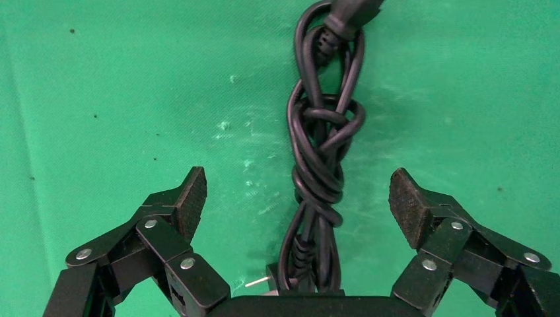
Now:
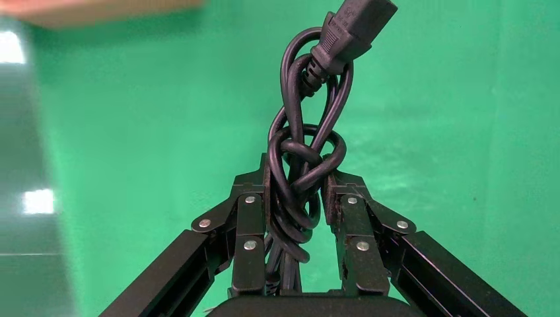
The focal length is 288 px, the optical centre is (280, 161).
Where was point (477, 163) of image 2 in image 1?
[509, 134]
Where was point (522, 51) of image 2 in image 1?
out of view
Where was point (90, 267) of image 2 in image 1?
out of view
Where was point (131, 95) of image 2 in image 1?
out of view
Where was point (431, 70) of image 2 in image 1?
out of view
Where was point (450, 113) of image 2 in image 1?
[482, 43]
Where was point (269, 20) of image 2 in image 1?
out of view
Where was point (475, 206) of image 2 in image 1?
[494, 202]
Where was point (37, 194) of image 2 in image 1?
out of view
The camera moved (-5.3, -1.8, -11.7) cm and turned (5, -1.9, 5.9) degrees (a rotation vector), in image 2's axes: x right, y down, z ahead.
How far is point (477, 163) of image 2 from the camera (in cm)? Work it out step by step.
Same point in image 1: (509, 134)
Lens distortion: small
Without the rotation = (509, 134) rotated by (-5, 1.9, -5.9) degrees = (520, 134)
Disparity in x = 520 - 477 = 43 px
Pixels from centre = 520 - 280 = 240 px
Depth = (focal length * move right - pixels from centre * move ahead) / disparity = (288 * (-5.3) - 240 * (-11.7)) / 43 = (-1526.4 - (-2808)) / 43 = 1281.6 / 43 = 29.8 cm
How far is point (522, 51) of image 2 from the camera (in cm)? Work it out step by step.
Same point in image 1: out of view, so can't triangulate
Depth by eye ~ 27.2 cm
